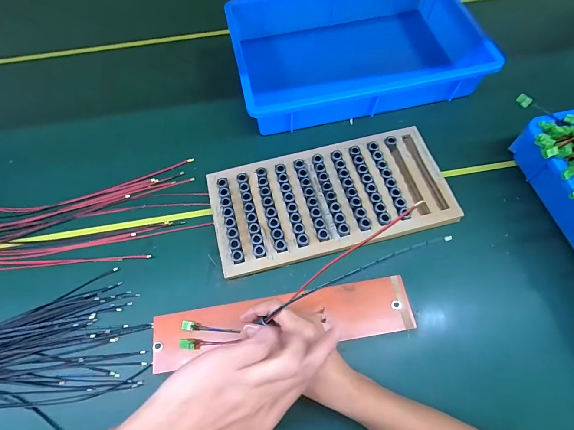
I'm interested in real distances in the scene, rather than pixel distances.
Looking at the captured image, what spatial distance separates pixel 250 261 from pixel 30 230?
35.8cm

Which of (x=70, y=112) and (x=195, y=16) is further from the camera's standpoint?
(x=195, y=16)

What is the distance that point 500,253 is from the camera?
1.494 feet

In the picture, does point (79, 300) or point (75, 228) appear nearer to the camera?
point (79, 300)

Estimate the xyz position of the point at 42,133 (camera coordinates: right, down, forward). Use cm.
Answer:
(-44.8, -14.9, 56.9)

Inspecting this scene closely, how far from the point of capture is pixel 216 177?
0.50 m

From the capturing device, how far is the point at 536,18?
0.60 meters

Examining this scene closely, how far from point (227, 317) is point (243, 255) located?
0.09 metres

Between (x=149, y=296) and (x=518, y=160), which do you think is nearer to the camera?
(x=149, y=296)

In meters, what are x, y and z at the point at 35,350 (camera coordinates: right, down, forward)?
(-0.333, 0.179, 0.411)

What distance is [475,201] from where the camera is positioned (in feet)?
1.61

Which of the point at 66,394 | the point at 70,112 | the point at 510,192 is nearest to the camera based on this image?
the point at 66,394

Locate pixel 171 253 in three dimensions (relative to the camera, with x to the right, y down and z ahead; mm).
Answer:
(-175, 58, 471)

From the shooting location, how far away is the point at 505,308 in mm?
424

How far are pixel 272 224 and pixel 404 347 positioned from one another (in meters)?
0.24

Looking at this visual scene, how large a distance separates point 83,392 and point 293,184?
393 mm

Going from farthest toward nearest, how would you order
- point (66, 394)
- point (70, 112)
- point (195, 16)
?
point (195, 16)
point (70, 112)
point (66, 394)

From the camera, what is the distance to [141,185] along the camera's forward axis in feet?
1.71

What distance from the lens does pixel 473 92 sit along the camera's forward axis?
56.0cm

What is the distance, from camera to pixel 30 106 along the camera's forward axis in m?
0.58

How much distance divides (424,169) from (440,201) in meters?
0.06

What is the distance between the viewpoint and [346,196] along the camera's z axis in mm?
472

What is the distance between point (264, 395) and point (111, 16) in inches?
36.55
